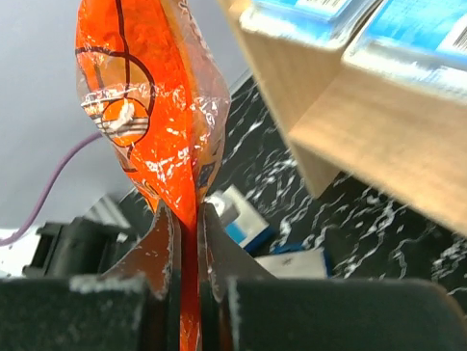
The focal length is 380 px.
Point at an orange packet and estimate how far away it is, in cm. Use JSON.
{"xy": [151, 87], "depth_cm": 12.1}
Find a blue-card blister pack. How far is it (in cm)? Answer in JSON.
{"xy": [432, 37], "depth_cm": 21.0}
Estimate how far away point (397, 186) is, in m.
0.406
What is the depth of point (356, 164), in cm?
43.8
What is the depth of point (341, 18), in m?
0.253
